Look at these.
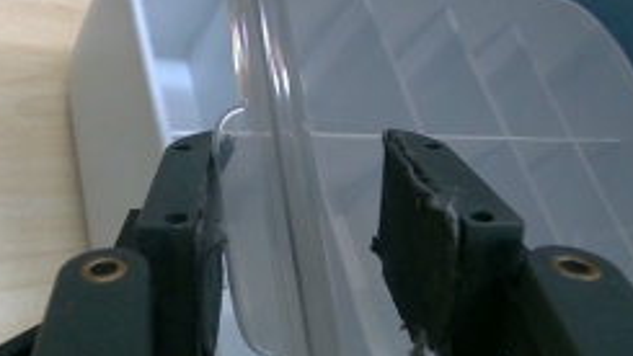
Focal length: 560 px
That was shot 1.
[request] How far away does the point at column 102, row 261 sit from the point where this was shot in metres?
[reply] 0.069 m
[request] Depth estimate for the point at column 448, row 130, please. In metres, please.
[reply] 0.219 m
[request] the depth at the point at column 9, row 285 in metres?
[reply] 0.166 m
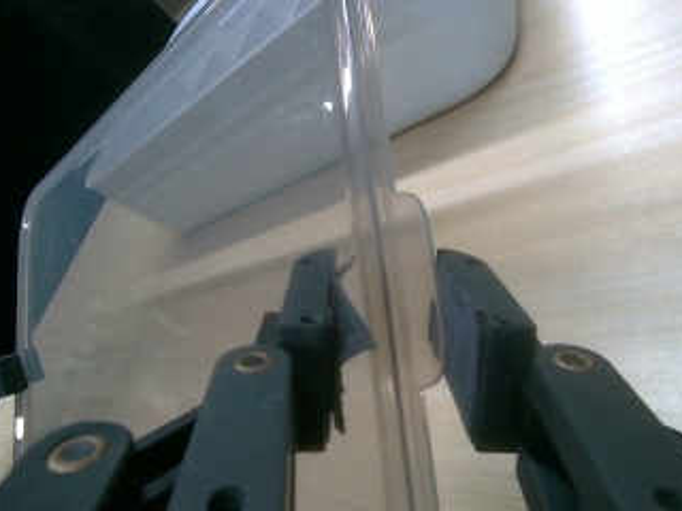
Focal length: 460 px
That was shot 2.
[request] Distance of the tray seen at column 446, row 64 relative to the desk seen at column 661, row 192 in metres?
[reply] 0.104 m
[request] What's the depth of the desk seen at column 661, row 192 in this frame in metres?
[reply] 0.146 m
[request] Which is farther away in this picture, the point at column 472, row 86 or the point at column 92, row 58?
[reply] The point at column 92, row 58
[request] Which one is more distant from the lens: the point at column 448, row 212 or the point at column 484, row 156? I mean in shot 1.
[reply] The point at column 484, row 156
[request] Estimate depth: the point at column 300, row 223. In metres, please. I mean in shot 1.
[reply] 0.097 m
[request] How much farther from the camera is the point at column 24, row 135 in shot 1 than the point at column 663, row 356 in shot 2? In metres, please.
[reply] 0.061 m
